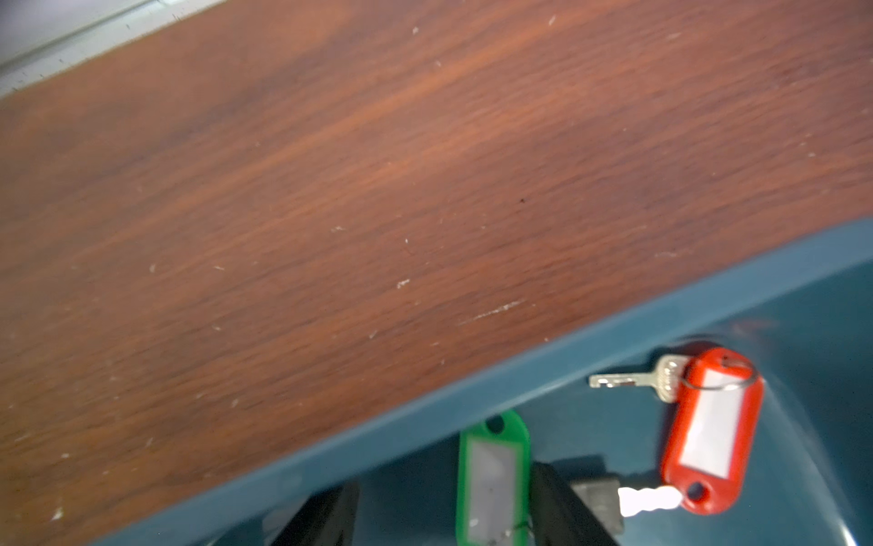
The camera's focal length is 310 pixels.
Q1. i need the depth for the red tag at (707, 452)
Give it in inches. Digits only.
A1. 3.6

Q2. Does the end effector need a leftward or rightward shift to align with the green tag at (495, 442)?
A2. right

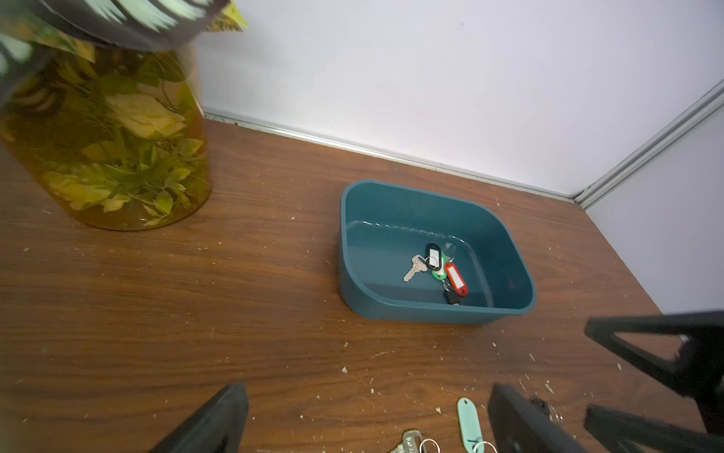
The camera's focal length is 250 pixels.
Q3. i need the depth for the teal storage box at (396, 218)
Give it in inches. Digits only.
A3. 14.8

Q4. Does the end effector need a leftward or rightward shift to align with the teal storage box at (396, 218)?
A4. right

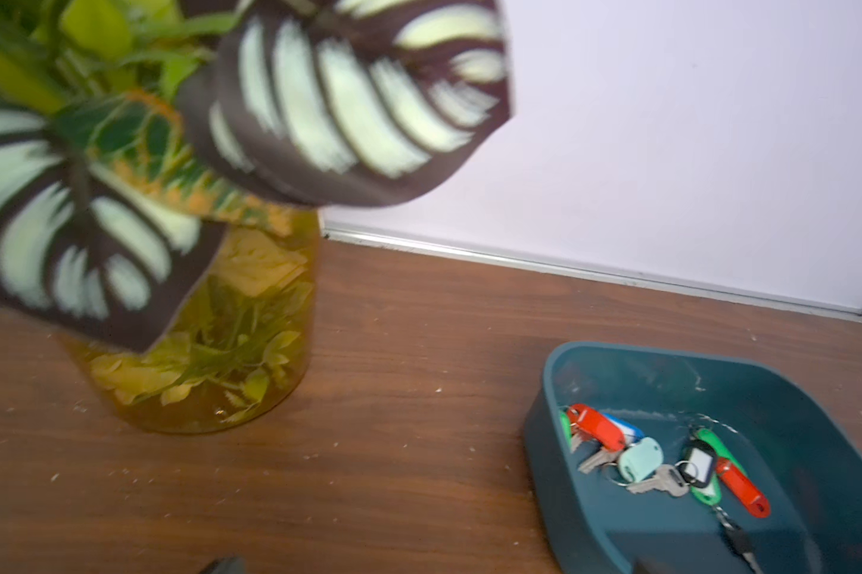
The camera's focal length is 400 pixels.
Q5. i need the depth for the pale-tagged key at (663, 482)
Give it in inches. Digits only.
A5. 12.4

Q6. Does the end effector need a leftward or rightward shift to align with the pale-tagged key at (663, 482)?
A6. right

